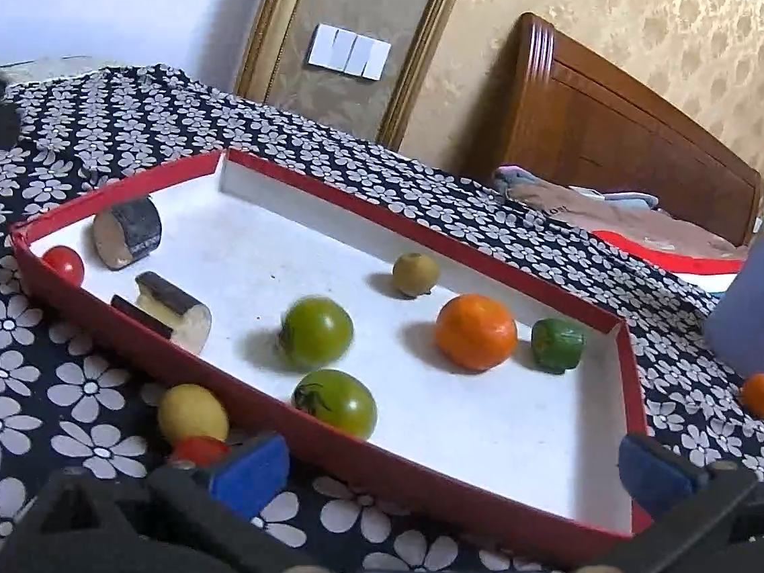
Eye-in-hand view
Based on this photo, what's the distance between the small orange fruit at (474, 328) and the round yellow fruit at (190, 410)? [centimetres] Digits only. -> 15.0
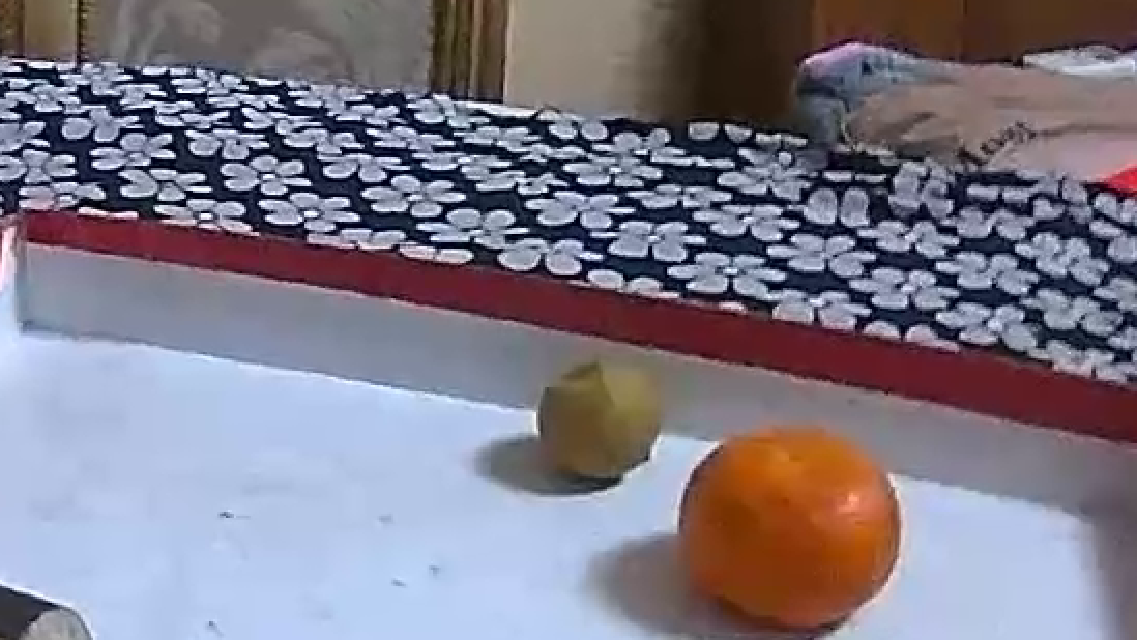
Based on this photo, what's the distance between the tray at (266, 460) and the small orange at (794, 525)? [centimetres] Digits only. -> 13.2
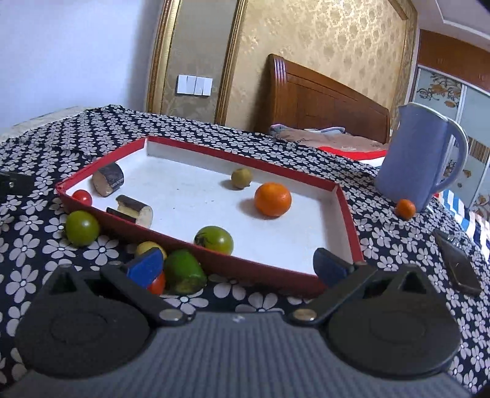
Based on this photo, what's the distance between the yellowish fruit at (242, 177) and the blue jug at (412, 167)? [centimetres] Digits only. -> 38.6
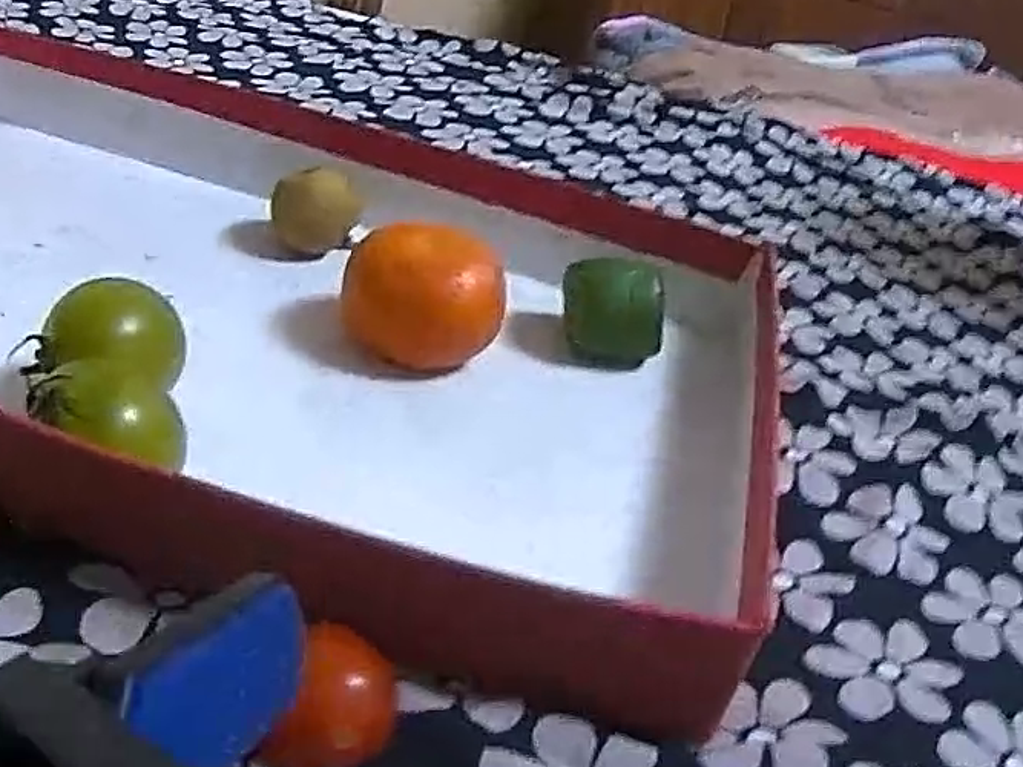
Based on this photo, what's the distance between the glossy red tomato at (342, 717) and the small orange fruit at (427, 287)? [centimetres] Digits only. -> 13.9
